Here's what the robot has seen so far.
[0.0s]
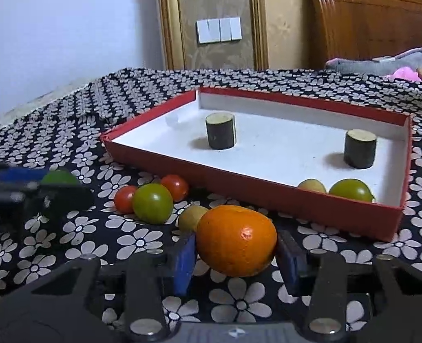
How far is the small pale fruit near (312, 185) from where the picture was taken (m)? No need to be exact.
0.23
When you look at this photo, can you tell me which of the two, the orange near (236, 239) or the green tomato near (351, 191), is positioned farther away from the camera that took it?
green tomato
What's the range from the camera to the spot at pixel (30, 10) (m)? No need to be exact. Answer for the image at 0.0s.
0.86
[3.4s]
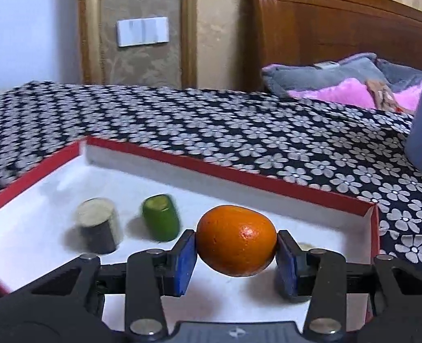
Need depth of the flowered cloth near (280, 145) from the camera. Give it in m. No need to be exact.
0.39
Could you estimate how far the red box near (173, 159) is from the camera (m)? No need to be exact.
0.29
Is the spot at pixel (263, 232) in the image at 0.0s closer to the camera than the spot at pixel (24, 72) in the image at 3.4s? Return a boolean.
True
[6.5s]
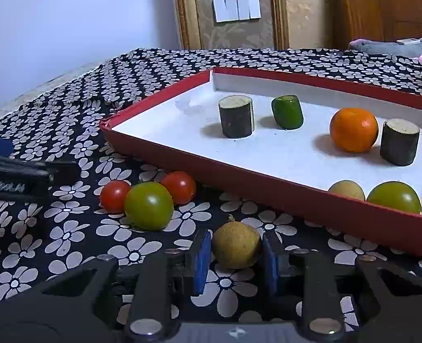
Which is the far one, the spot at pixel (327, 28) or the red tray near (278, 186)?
spot at pixel (327, 28)
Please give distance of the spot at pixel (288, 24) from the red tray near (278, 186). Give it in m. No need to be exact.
1.11
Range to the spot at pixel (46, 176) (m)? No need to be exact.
0.16
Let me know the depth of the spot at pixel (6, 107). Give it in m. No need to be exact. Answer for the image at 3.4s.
0.57
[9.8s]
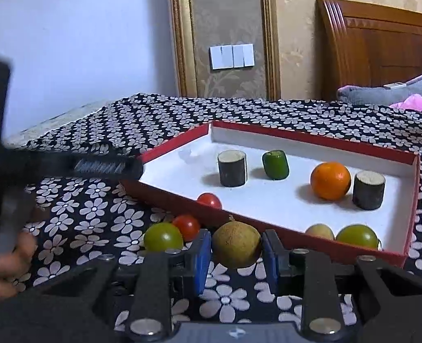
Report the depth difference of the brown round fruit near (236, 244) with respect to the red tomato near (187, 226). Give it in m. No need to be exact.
-0.14
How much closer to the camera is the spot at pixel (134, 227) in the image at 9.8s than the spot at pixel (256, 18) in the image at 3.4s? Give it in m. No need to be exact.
0.72
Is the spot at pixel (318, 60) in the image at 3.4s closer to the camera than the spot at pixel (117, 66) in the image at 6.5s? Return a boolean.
False
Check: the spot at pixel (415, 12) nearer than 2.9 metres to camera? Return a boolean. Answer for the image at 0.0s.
True
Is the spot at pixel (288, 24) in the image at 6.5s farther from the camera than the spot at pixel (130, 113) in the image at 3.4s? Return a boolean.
True
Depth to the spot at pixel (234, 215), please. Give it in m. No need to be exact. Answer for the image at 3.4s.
0.13
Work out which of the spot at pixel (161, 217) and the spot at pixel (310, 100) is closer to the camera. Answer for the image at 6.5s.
spot at pixel (161, 217)
